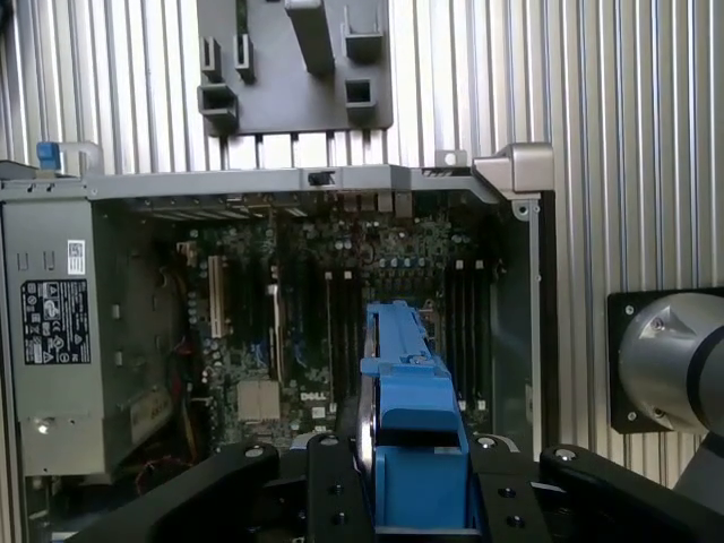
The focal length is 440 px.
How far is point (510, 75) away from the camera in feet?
1.589

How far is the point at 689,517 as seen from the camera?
79 mm

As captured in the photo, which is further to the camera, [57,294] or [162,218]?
[162,218]

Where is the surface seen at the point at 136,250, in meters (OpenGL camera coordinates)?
(-0.200, 0.020, -0.387)

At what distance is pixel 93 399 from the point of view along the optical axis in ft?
1.093

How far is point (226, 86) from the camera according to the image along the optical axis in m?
0.446

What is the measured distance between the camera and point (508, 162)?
0.321 metres

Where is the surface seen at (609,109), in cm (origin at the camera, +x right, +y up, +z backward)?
(27.1, 18.2, -48.6)

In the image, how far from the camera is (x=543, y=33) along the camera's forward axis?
483 millimetres

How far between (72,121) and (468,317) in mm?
486

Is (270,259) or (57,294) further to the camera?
(270,259)

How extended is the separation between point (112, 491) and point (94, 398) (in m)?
0.122

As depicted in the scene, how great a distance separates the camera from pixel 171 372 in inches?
17.04

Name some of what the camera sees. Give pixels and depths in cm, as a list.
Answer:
- disk (408, 395): 10.5 cm

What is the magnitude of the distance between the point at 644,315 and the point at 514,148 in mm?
285

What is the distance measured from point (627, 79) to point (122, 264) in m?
0.545

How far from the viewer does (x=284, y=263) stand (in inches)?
17.64

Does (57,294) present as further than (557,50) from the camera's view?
No
